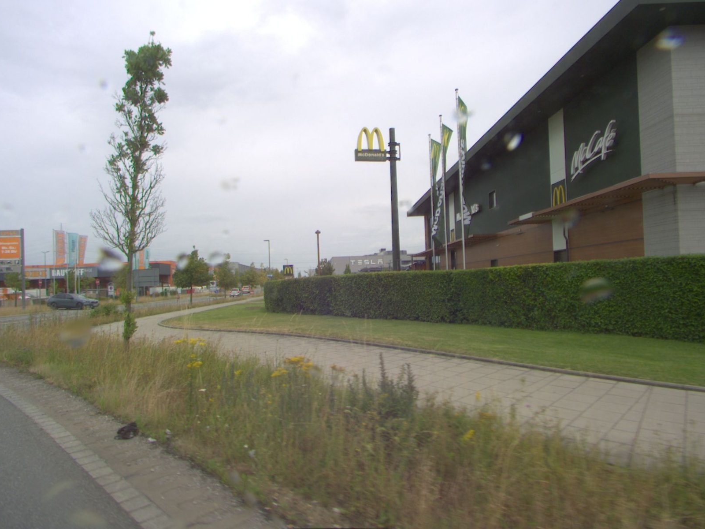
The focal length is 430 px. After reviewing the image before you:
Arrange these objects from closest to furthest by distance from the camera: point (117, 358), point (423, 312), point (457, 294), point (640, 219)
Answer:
1. point (117, 358)
2. point (457, 294)
3. point (423, 312)
4. point (640, 219)

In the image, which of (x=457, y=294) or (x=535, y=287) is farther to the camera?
(x=457, y=294)

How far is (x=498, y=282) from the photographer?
11.9 m

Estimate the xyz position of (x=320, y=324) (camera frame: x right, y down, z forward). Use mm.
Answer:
(-1022, 1807, 13572)

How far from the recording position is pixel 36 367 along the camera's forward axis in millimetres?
7573

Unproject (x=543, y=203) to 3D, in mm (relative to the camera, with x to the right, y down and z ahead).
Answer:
(9721, -3008, 22651)

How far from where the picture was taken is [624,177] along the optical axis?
16.4 metres

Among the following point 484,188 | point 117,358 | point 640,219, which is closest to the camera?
point 117,358

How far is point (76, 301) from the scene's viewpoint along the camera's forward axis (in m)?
40.6

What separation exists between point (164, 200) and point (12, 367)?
13.9ft

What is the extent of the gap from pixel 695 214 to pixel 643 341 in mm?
7236

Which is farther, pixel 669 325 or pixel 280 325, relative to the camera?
pixel 280 325

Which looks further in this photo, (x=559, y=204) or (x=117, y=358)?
(x=559, y=204)

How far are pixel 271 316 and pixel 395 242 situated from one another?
1520 inches

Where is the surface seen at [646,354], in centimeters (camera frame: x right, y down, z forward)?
(534, 157, 809)

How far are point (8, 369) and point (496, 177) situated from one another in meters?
27.3

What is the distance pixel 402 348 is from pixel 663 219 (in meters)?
11.2

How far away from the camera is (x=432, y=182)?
27727 mm

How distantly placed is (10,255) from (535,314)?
44.4 meters

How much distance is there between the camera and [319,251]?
3757 centimetres

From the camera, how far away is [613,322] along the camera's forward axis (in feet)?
32.5

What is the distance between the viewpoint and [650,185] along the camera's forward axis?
46.0 ft

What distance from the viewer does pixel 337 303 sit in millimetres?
16877
